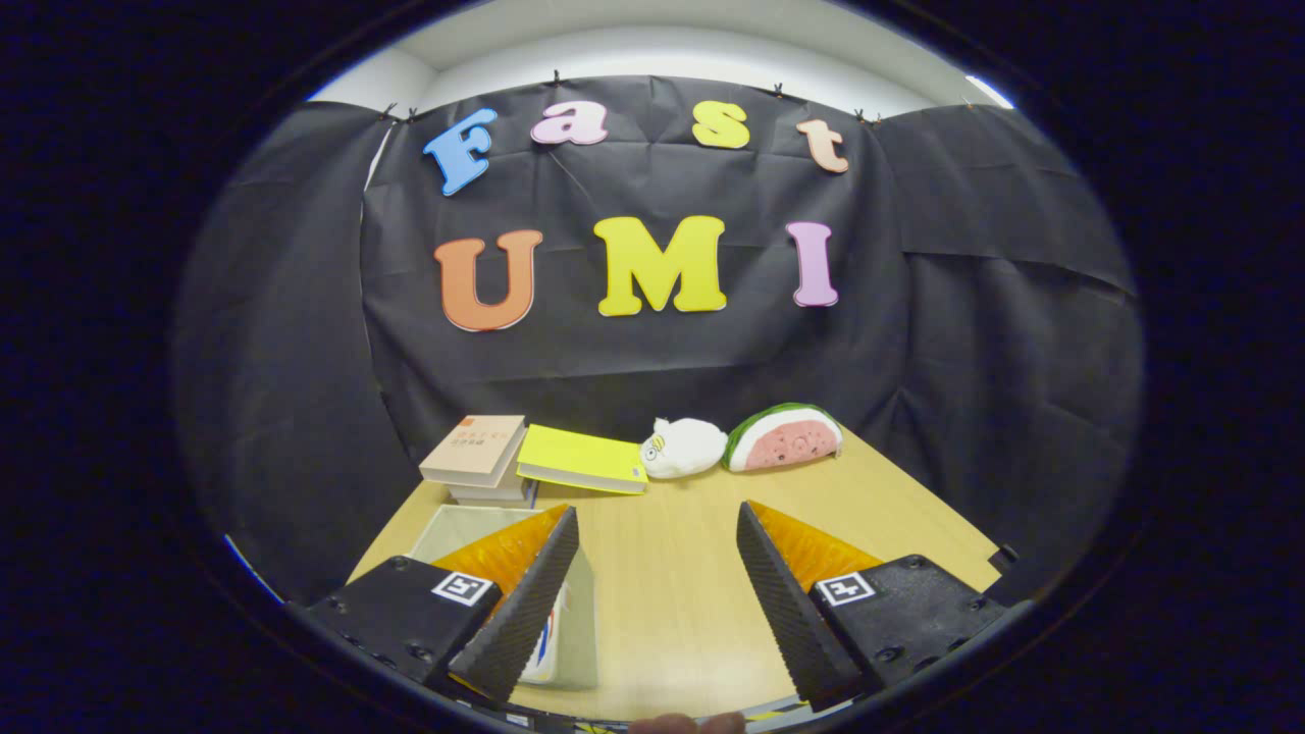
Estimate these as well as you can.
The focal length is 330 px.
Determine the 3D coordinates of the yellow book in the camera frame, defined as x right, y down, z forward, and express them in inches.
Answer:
(-6.5, 7.5, 23.9)
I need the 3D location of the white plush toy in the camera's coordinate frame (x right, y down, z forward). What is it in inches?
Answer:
(1.6, 6.9, 25.6)
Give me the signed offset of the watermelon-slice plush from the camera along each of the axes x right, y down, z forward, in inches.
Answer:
(10.8, 5.8, 25.6)
